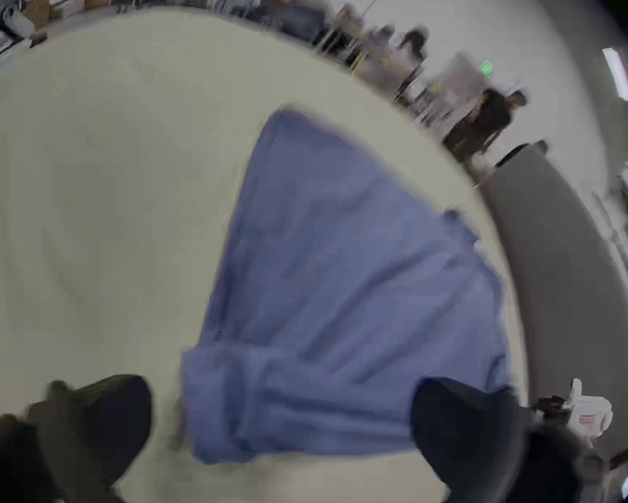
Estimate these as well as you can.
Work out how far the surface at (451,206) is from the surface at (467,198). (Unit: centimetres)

42

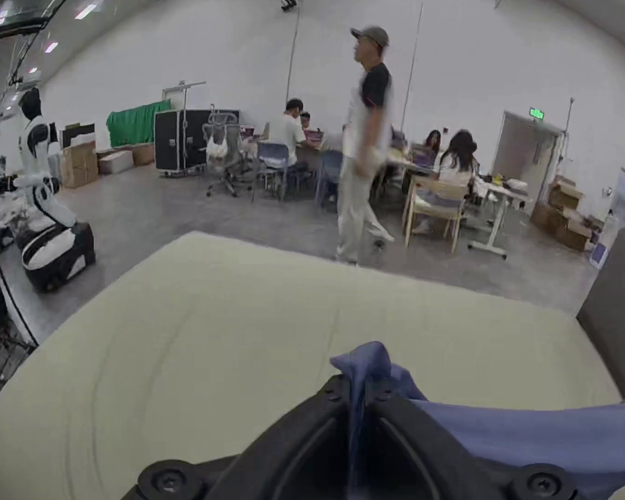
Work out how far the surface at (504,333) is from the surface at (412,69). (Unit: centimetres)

532

